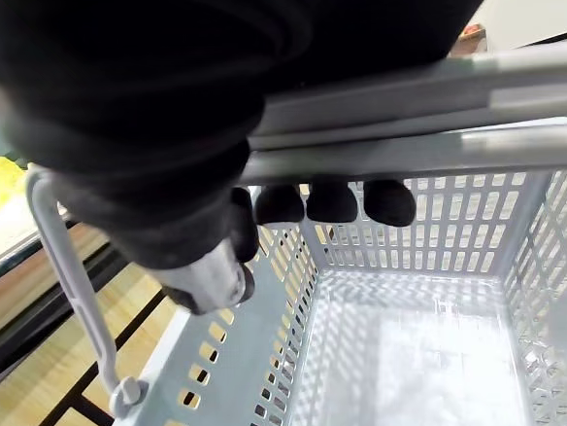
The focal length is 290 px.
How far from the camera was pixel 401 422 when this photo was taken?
271 millimetres

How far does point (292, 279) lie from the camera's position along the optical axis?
0.325 metres

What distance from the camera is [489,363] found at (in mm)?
277

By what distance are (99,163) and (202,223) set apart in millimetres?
22

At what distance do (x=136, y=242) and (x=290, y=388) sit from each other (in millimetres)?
297

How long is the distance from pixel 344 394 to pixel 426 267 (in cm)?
16.7

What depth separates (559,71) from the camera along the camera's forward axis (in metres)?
0.066

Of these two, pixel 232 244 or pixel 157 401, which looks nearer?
pixel 232 244

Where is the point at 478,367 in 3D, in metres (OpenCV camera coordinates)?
(0.184, 0.146, 0.278)

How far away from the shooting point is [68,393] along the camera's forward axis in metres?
0.400

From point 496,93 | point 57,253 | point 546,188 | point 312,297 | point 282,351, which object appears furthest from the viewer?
point 312,297

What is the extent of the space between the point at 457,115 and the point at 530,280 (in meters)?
0.273

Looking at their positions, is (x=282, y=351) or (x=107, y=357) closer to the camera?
(x=107, y=357)

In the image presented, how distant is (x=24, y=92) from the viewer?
0.040 metres

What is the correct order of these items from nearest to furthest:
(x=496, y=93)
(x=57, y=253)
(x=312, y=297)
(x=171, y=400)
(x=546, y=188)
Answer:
(x=496, y=93)
(x=57, y=253)
(x=171, y=400)
(x=546, y=188)
(x=312, y=297)

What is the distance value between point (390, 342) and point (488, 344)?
90 millimetres

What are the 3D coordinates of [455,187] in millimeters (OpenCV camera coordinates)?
(156, -23, 269)

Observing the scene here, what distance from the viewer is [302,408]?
294 mm

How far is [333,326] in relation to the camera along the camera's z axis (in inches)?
13.49

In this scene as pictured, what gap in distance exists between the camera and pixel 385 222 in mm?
107

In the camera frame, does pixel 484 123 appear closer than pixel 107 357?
Yes

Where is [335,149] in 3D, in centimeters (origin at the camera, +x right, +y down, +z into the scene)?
(1.6, -2.0, 9.1)

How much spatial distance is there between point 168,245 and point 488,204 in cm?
30.0
